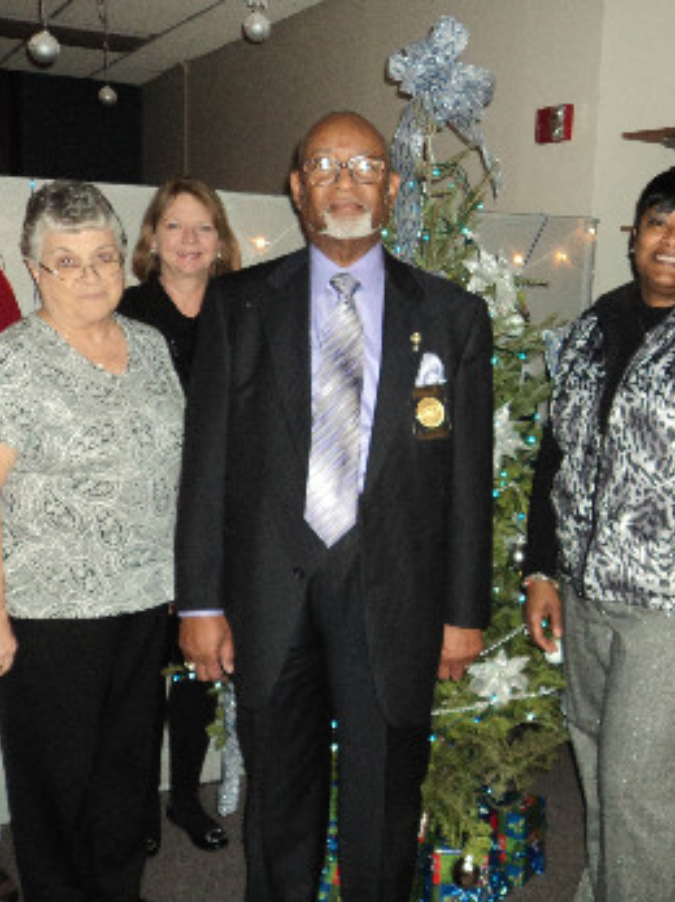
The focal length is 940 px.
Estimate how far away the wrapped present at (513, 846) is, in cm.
264.2
